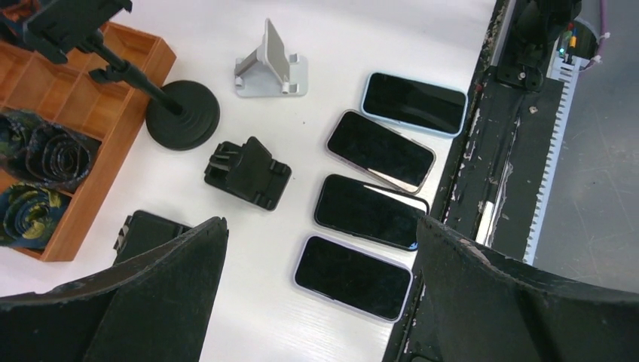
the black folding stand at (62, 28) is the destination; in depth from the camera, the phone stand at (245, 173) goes closer
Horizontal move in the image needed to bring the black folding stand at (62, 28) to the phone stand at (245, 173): right.
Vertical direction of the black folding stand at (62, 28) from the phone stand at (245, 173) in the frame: up
